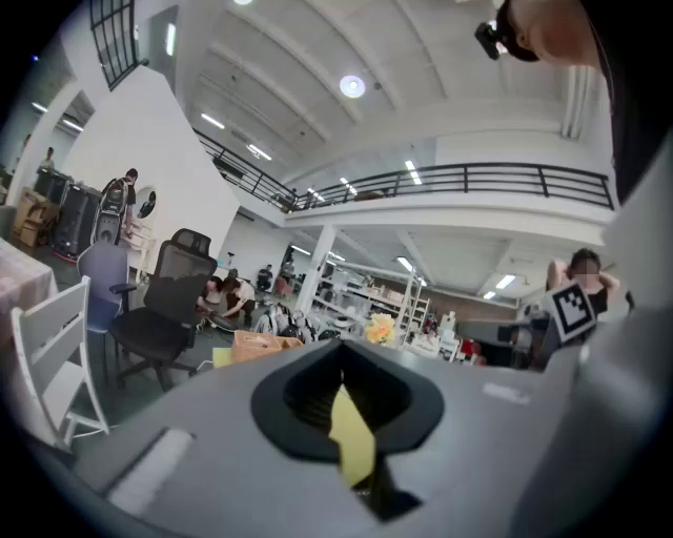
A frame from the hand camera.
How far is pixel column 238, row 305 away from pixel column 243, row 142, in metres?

6.763

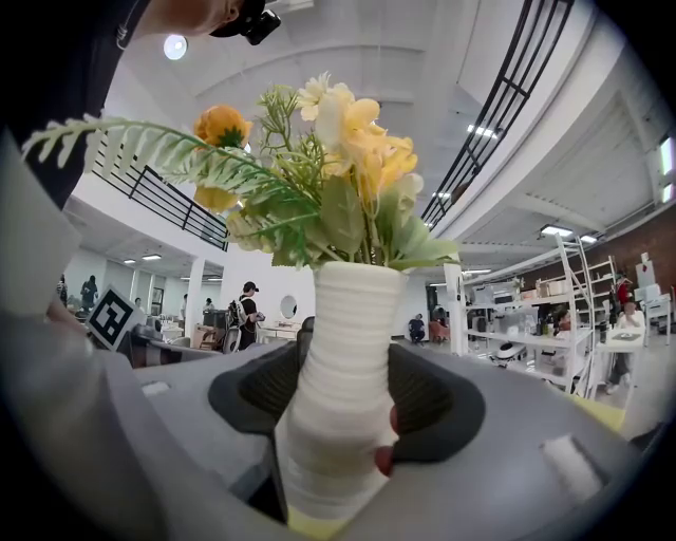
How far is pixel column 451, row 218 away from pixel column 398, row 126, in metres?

3.427

